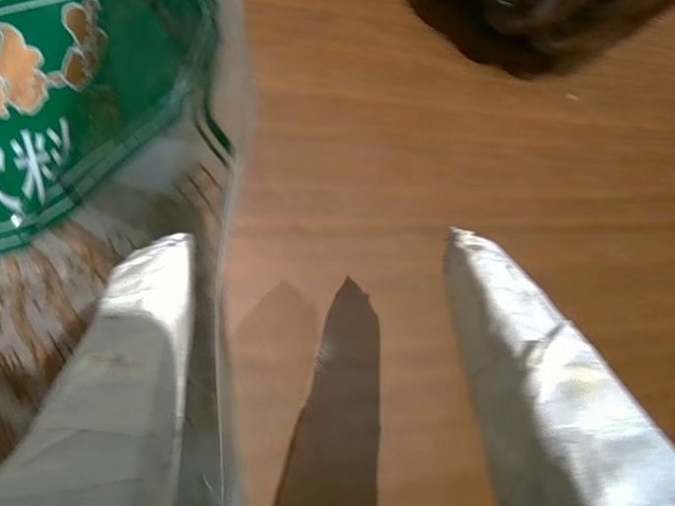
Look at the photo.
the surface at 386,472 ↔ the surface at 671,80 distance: 170 mm
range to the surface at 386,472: 148 mm
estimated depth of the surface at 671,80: 232 mm
